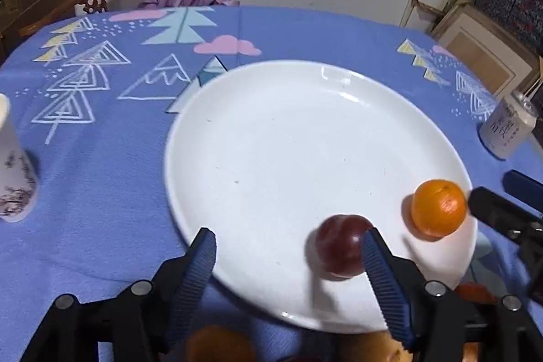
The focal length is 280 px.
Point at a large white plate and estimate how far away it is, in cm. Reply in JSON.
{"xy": [275, 148], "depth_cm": 23.7}
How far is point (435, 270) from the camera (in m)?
0.178
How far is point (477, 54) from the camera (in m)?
1.041
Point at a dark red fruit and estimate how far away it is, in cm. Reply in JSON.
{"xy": [338, 236], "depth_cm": 15.1}
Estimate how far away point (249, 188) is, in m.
0.207
